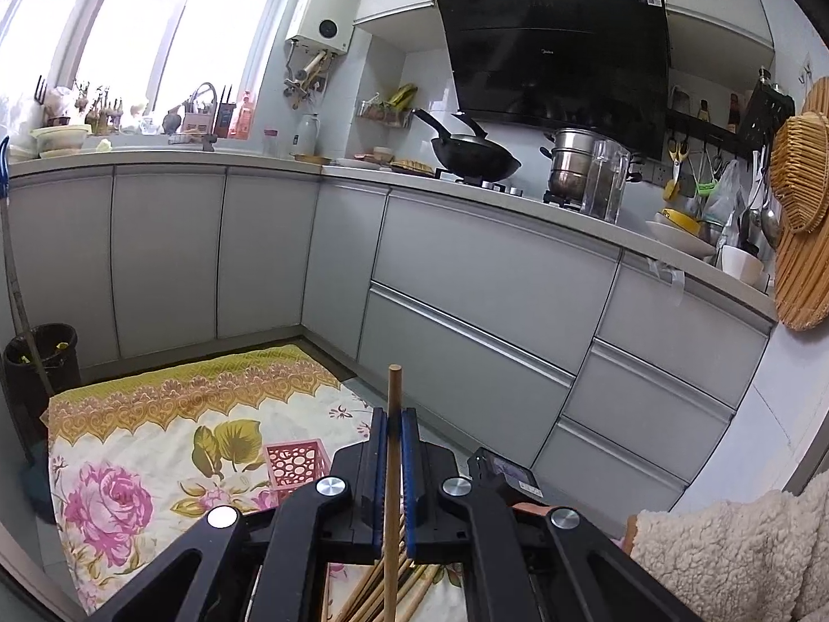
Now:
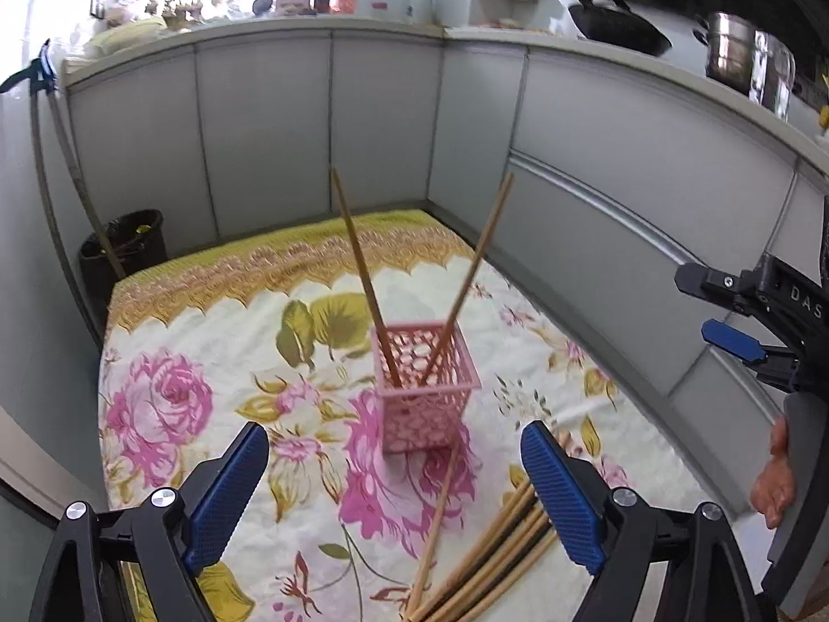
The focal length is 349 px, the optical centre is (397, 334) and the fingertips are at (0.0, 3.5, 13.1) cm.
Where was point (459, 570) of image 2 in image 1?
[350, 602]
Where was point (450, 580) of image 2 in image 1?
[345, 608]
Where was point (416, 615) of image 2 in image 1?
out of view
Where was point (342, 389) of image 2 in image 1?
[246, 492]
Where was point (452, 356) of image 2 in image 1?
[320, 463]
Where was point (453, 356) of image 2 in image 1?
[321, 463]
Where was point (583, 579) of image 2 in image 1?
[448, 602]
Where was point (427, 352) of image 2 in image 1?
[303, 462]
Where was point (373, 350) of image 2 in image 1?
[266, 462]
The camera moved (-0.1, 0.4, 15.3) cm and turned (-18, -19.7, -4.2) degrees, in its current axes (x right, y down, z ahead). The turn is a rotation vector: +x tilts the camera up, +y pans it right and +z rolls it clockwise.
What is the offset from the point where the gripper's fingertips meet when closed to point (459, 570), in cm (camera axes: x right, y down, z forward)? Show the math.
In image 1: (350, 602)
Lens distortion: too large to triangulate
Depth ≈ 22.7 cm
Right of the camera ≈ 4.9 cm
Down from the camera ≈ 18.8 cm
From the fingertips = (right, down, depth) - fingertips = (4.9, 18.8, 22.7) - (0.0, 3.5, 13.1) = (4.9, 15.3, 9.6) cm
Would closing now pinch that exact spot? no
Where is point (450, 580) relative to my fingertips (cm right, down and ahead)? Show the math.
In image 1: (345, 608)
Lens distortion: too large to triangulate
Depth ≈ 22.1 cm
Right of the camera ≈ 4.1 cm
Down from the camera ≈ 19.3 cm
From the fingertips = (right, down, depth) - fingertips = (4.1, 19.3, 22.1) - (0.0, 3.5, 13.1) = (4.1, 15.8, 9.0) cm
Would closing now pinch that exact spot? no
